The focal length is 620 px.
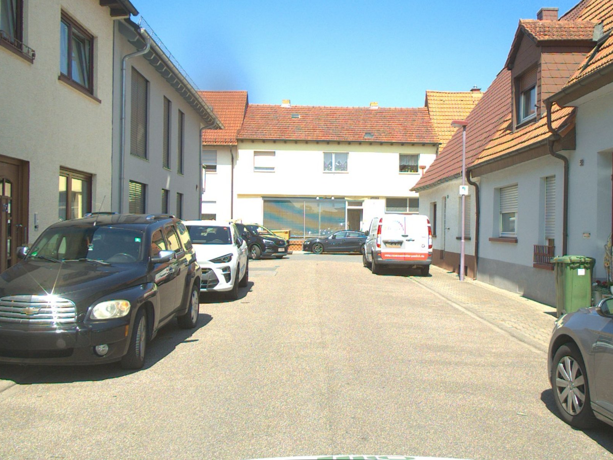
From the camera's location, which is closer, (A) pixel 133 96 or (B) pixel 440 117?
(A) pixel 133 96

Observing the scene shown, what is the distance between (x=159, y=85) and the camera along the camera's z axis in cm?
1928

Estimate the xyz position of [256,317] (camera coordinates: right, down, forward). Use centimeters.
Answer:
(-85, 141, 1049)

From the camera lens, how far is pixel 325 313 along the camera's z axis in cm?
1077

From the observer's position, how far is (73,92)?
12418mm

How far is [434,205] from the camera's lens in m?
26.1

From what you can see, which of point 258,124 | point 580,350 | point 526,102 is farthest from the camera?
point 258,124

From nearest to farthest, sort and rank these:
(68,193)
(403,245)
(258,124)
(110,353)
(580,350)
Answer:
1. (580,350)
2. (110,353)
3. (68,193)
4. (403,245)
5. (258,124)

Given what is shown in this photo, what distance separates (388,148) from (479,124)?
1508cm

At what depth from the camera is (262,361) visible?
7.08 m

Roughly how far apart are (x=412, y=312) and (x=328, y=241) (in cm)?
2432

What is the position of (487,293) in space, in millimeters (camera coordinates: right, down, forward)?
(4342, 1445, 14717)

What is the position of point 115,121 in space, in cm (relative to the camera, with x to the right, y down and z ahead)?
(-457, -247, 1501)

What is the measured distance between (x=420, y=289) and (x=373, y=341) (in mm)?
7363

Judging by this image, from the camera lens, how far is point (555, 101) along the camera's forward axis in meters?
11.3

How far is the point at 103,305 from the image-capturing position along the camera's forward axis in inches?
246

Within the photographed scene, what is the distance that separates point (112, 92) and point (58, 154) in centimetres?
351

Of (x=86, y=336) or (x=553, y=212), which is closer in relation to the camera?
(x=86, y=336)

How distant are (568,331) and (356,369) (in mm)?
2493

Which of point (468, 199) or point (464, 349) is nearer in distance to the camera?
point (464, 349)

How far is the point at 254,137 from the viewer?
38.3 metres

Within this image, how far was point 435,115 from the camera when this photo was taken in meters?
41.1

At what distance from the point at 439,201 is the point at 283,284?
10018 mm
